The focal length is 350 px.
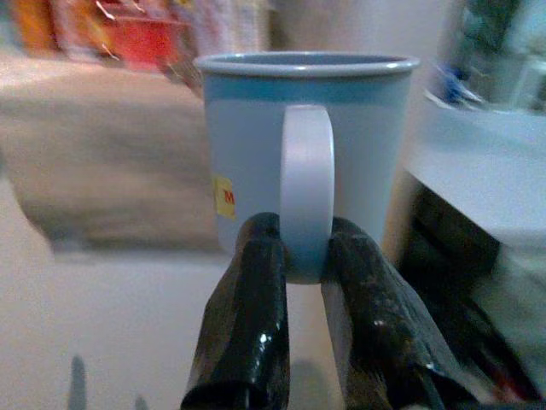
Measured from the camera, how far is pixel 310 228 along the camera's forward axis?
0.272 feet

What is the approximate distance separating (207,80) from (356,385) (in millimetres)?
100

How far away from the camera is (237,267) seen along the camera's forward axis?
0.07 meters

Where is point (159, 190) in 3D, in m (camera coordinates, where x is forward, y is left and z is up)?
(0.357, 0.117, 0.012)

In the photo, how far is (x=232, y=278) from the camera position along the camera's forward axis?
71mm

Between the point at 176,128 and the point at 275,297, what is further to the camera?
the point at 176,128

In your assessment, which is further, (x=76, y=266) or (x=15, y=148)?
(x=76, y=266)

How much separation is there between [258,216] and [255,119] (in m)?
0.03

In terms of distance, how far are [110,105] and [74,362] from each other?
38.8 cm

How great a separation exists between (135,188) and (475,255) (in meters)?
0.36

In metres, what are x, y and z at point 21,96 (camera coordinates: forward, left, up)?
(0.311, 0.227, 0.096)

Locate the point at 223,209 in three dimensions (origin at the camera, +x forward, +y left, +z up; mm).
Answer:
(139, 20, -3)

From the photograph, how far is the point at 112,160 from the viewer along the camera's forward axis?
338 millimetres

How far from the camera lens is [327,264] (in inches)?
3.38

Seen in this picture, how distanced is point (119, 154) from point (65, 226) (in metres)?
0.11

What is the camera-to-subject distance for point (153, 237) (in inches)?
15.13

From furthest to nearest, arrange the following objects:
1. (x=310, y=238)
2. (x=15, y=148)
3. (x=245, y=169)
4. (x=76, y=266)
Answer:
1. (x=76, y=266)
2. (x=15, y=148)
3. (x=245, y=169)
4. (x=310, y=238)

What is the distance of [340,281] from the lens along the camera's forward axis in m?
0.07

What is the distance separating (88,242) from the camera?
0.38 m

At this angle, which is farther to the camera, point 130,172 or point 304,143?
point 130,172

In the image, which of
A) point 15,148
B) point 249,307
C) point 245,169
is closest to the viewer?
point 249,307

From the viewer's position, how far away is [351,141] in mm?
108

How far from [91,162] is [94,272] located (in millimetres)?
156
